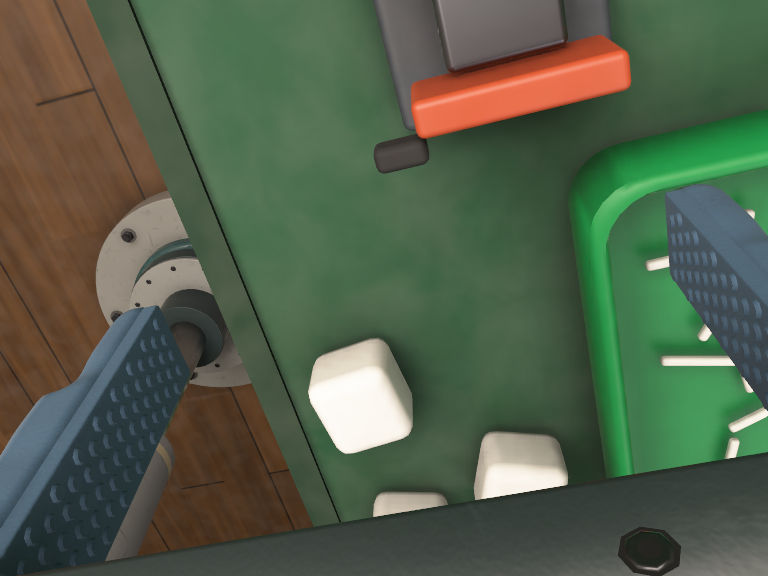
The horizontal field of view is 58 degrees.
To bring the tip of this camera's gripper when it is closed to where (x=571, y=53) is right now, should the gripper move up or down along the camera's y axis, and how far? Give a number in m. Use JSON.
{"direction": "up", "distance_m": 0.082}

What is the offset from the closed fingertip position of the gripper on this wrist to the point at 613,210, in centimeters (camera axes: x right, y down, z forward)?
(8.6, -3.1, 12.3)

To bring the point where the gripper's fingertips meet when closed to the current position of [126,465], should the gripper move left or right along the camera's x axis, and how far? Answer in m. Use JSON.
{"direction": "left", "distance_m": 0.054}

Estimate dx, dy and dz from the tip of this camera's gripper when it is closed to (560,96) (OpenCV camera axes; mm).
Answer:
(55, -66, 83)

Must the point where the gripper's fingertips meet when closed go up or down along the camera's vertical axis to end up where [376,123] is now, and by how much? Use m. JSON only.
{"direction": "up", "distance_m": 0.075}

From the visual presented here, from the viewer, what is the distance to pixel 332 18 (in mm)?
290

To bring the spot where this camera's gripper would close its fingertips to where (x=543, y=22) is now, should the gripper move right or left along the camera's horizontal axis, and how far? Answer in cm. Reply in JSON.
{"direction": "right", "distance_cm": 5.1}

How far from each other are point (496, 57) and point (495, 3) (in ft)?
0.060

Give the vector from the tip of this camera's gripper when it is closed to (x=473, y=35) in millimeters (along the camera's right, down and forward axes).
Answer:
(27, -91, 94)

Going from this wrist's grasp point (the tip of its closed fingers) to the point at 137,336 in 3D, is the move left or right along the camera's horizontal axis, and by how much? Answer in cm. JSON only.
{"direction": "left", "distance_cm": 5.7}

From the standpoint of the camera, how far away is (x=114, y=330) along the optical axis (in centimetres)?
14.8

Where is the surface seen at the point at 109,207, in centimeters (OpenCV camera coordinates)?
(-46.3, -13.6, 116.3)

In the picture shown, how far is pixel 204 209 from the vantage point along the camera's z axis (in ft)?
1.091

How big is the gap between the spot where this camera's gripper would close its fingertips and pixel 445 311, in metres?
0.208

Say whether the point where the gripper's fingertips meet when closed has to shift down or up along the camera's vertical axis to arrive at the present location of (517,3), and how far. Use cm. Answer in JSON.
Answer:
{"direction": "up", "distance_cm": 10.0}

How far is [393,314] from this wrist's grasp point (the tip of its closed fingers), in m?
0.208

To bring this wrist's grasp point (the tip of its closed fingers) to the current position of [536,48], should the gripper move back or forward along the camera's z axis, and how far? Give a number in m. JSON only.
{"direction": "forward", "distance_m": 0.096}

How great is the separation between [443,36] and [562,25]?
0.042 metres

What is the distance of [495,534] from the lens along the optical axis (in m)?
0.061
